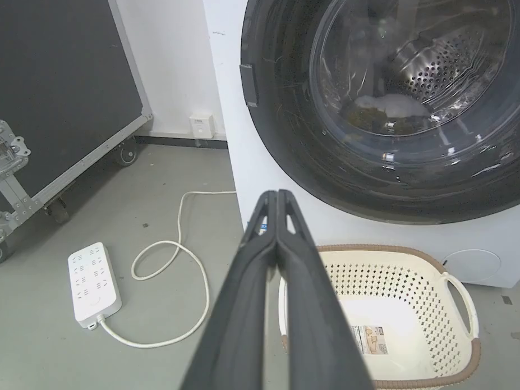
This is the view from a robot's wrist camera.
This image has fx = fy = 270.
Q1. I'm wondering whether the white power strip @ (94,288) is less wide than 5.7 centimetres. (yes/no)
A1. no

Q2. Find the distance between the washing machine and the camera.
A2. 43.1 centimetres

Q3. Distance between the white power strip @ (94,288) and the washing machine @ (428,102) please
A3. 82.8 centimetres

